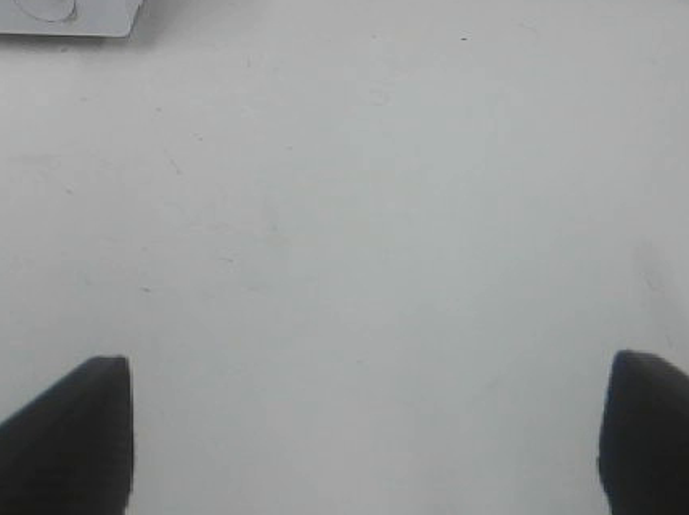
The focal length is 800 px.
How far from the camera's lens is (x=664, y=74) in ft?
1.730

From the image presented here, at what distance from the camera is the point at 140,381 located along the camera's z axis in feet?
1.272

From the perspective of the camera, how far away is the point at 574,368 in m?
0.396

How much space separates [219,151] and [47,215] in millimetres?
101

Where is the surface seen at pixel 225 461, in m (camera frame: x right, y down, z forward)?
(-0.052, 0.090, 0.366)

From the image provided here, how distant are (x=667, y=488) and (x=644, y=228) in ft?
1.223

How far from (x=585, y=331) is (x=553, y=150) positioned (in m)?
0.127

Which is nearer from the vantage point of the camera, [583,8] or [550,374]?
[550,374]

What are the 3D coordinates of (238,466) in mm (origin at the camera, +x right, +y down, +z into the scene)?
(-47, 92, 364)

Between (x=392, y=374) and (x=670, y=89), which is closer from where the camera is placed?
(x=392, y=374)

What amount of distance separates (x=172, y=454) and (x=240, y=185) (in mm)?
160

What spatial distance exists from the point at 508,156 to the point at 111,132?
0.238 meters

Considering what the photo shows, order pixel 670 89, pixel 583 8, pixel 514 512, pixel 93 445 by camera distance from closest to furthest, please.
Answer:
pixel 93 445
pixel 514 512
pixel 670 89
pixel 583 8

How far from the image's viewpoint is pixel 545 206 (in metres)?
0.456

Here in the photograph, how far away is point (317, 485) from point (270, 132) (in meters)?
0.218

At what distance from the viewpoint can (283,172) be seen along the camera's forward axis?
466 millimetres

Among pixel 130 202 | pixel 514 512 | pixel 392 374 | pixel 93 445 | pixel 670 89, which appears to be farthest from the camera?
pixel 670 89

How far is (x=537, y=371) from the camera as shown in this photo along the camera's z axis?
1.293 ft

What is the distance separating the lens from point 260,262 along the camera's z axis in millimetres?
429

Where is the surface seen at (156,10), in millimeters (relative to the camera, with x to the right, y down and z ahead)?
(-130, -171, 550)

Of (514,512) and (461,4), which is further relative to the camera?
(461,4)

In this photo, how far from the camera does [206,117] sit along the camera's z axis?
491 mm

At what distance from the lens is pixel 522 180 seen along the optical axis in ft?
1.533
